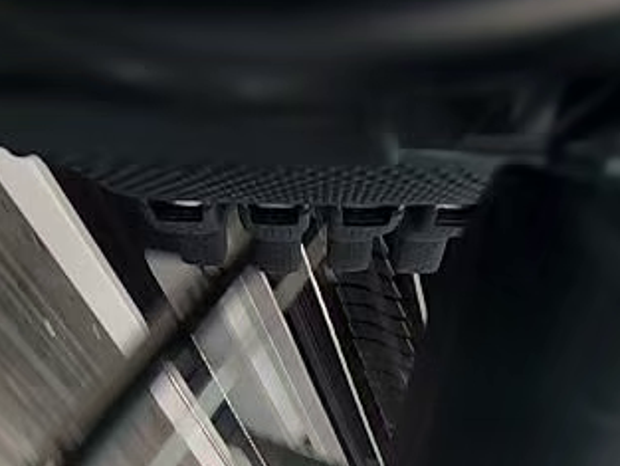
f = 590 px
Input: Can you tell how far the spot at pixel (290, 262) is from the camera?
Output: 5.4 inches
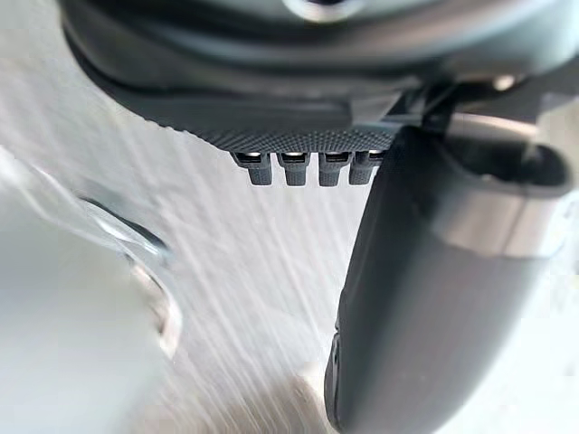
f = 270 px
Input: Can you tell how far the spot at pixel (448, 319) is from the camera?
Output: 2.0 inches
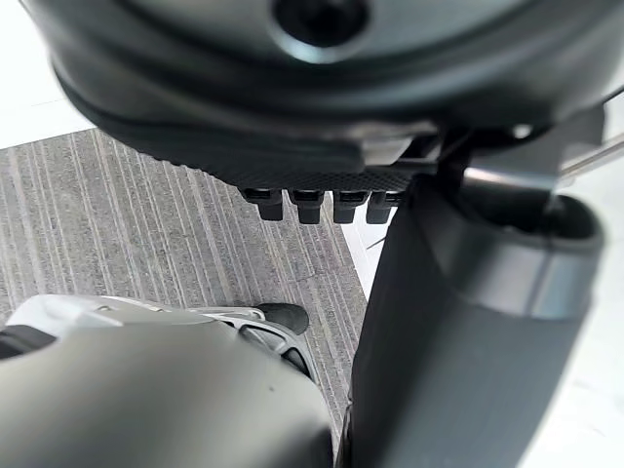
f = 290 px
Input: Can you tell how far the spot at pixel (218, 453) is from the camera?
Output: 2.9 inches
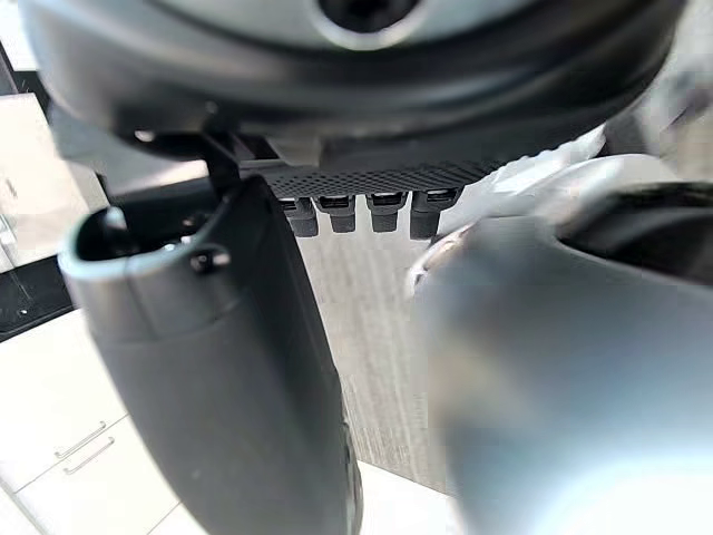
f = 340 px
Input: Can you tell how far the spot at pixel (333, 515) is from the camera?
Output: 2.8 inches
